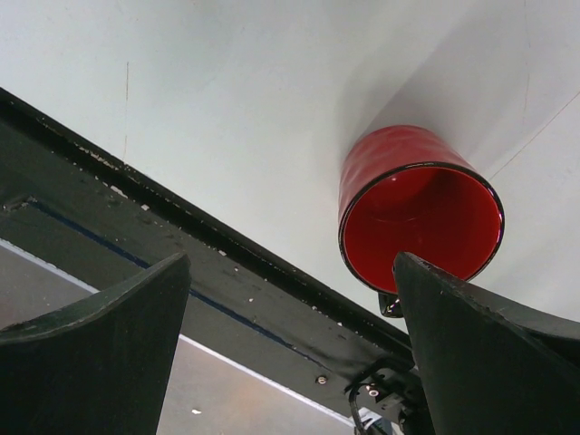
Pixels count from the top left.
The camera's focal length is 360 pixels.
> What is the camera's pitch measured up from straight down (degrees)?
Roughly 30°.
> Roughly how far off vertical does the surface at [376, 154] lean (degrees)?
Roughly 3°.
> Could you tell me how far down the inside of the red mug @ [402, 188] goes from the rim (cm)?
Roughly 8 cm.
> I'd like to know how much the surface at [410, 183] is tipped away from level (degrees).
Roughly 4°.
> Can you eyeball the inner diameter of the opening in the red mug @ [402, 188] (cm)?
Roughly 8 cm.
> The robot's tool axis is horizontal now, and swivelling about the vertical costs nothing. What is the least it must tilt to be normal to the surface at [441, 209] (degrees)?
Roughly 9°.
